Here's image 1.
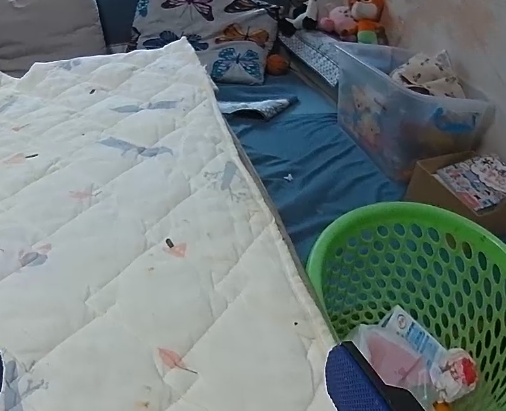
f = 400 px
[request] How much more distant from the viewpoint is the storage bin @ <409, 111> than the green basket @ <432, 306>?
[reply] Approximately 16.8 inches.
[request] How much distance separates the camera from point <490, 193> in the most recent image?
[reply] 32.6 inches from the camera.
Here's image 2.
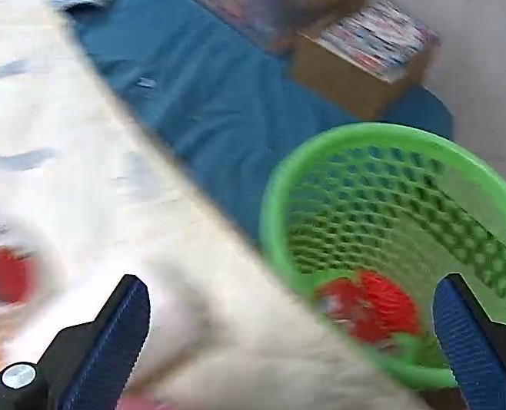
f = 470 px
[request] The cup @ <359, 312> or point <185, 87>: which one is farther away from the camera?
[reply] Probably point <185, 87>.
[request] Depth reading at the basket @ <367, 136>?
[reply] Roughly 18.0 inches from the viewpoint.
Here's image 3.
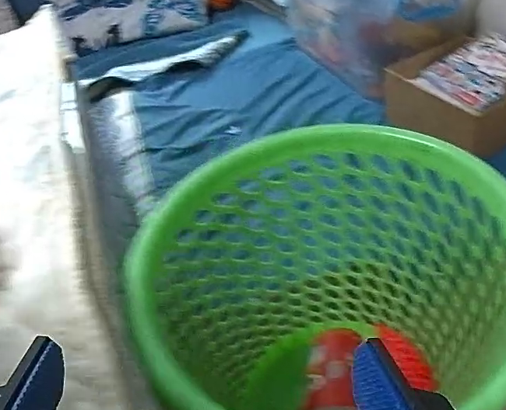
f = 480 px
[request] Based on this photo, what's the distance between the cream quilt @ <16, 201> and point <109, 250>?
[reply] Roughly 3.2 inches.
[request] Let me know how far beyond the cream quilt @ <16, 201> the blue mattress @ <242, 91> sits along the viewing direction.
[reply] 28.1 inches farther.
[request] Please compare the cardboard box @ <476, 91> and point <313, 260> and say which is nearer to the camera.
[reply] Point <313, 260>, by the look of it.
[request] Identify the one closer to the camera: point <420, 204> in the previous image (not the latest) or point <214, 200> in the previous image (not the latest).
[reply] Looks like point <420, 204> in the previous image (not the latest).
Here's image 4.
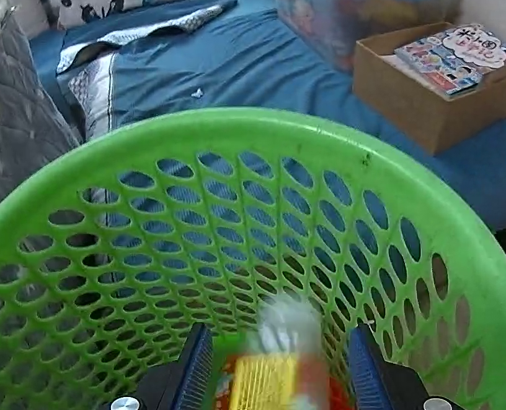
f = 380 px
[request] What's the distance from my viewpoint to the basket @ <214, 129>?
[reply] 7.9 inches, roughly.
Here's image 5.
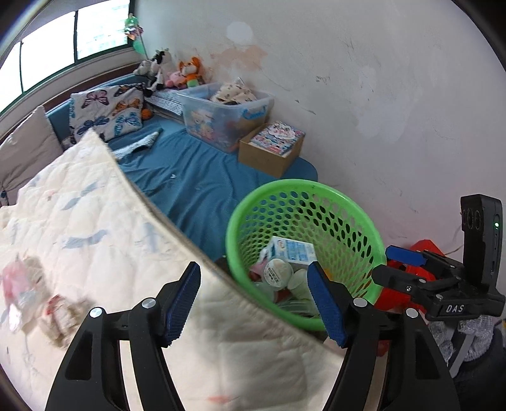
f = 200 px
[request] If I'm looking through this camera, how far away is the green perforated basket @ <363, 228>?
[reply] The camera is 12.8 inches from the green perforated basket @ <363, 228>.
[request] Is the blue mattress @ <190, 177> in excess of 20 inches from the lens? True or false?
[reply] true
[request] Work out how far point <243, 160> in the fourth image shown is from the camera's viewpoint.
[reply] Its depth is about 8.6 inches.
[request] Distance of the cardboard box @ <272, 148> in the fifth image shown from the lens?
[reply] It's roughly 31.5 inches from the lens.
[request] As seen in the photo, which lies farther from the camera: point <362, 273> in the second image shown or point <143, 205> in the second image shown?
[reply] My answer is point <362, 273> in the second image shown.
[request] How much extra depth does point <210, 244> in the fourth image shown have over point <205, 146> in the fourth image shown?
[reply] Point <210, 244> in the fourth image shown is farther by 2.0 inches.
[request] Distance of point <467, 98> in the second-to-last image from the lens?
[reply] Point <467, 98> in the second-to-last image sits about 19.5 inches away.
